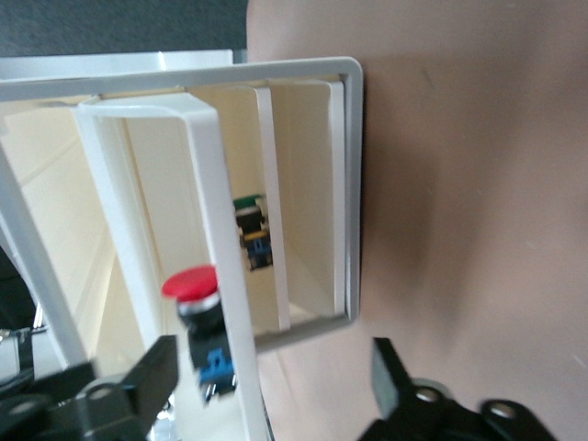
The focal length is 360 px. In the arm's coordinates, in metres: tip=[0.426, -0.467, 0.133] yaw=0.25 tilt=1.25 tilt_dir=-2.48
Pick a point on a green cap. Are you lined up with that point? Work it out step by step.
Green cap: pixel (244, 201)
Spot straight below the gripper: (506, 289)
Offset right in the image ≈ -0.225 m
Offset up in the image ≈ -0.017 m, ignoring height (the point only appears above the landing spot because of the viewpoint)
Image right, in the arm's axes = (cos(yaw), sin(yaw)) = (cos(0.25), sin(0.25)) = (0.969, 0.247)
Image up, in the arm's axes = (-sin(yaw), cos(yaw)) = (-0.247, 0.969)
Move = offset right × image right + offset up × image up = -0.225 × (0.969, 0.247) + (-0.017) × (-0.247, 0.969) = (-0.214, -0.072) m
New position = tip + move = (0.426, -0.467) + (-0.214, -0.072) = (0.212, -0.539) m
Distance to move = √((-0.214)² + (-0.072)²) = 0.226 m
Lined up (within 0.02 m)? 0.226 ≥ 0.02, so no
